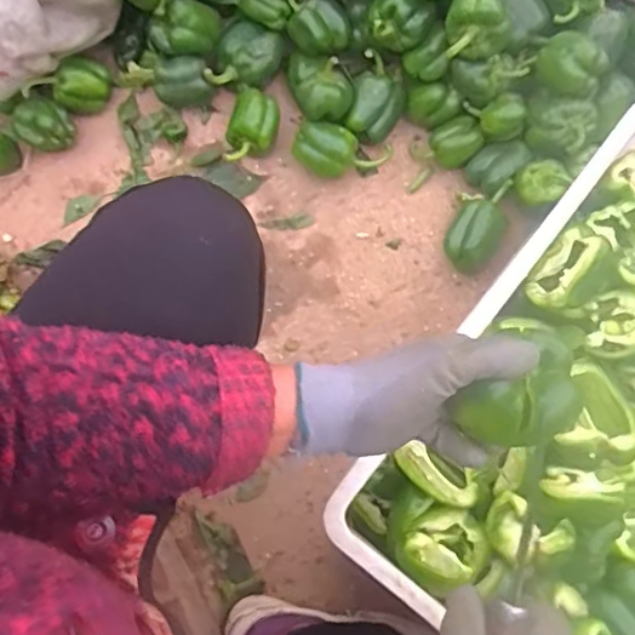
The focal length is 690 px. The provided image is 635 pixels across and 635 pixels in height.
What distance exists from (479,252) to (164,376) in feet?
1.959

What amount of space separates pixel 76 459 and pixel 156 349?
0.075m

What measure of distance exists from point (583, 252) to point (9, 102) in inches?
29.40

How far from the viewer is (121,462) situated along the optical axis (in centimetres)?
38.7

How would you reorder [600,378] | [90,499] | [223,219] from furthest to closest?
[600,378], [223,219], [90,499]

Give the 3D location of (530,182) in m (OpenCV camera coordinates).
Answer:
(0.262, -0.167, 0.845)

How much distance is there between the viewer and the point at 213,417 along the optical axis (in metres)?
0.397

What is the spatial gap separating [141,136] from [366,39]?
336 millimetres

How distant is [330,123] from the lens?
2.954 ft

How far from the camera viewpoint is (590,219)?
2.296 feet

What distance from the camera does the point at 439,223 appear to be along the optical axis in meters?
0.926

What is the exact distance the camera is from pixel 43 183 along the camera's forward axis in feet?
3.055

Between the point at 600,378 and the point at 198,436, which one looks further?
the point at 600,378

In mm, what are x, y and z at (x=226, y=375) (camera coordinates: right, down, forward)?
(-54, 34, 407)

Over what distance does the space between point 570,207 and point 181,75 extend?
541 mm

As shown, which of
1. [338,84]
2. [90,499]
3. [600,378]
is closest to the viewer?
[90,499]

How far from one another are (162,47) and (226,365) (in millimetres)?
642

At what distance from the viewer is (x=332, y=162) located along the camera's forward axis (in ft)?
2.975

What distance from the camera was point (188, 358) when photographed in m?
0.407

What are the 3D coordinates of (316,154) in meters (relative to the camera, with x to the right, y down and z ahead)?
(-0.001, -0.217, 0.911)

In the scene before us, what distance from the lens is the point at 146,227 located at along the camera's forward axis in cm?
46.2

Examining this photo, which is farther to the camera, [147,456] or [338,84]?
[338,84]

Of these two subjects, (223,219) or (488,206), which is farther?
(488,206)
